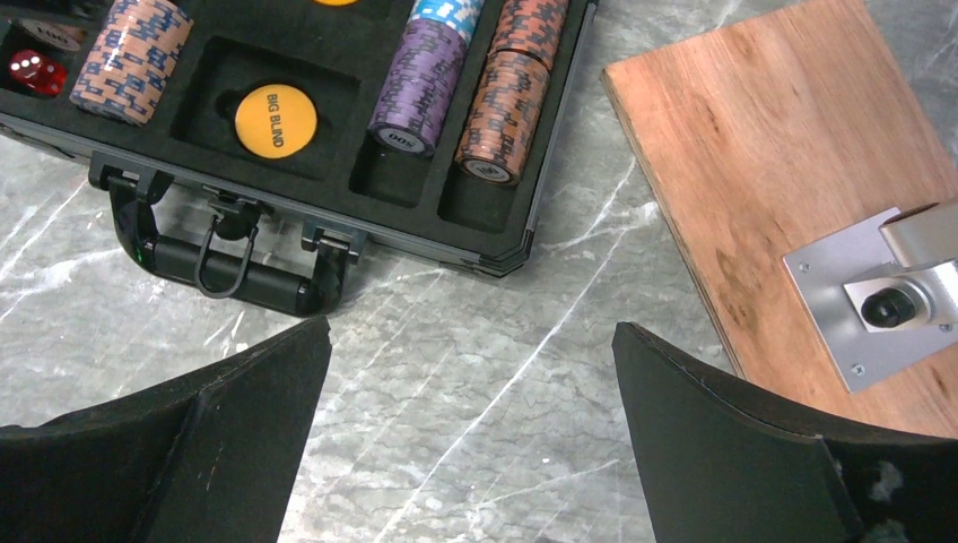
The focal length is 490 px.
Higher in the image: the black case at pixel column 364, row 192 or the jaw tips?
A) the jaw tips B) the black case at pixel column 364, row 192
B) the black case at pixel column 364, row 192

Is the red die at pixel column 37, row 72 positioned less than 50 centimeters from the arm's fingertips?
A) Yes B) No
A) Yes

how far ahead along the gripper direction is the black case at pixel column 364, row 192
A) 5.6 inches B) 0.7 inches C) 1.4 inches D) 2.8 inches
A) 5.6 inches

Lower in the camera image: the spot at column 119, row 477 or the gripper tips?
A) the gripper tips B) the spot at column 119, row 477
B) the spot at column 119, row 477

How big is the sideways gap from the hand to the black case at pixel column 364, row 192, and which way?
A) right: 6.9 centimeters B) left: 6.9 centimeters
B) left: 6.9 centimeters

